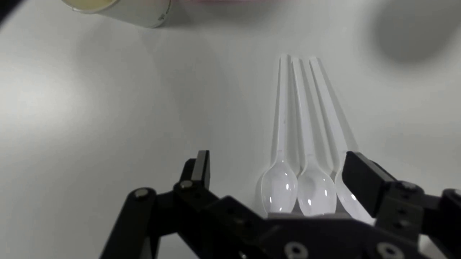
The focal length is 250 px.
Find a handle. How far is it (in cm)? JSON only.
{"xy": [304, 121], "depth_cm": 24.5}
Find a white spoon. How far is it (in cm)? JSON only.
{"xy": [316, 184], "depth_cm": 24.4}
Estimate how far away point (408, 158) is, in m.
0.234
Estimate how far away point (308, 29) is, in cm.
23.6
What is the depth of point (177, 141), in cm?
27.7
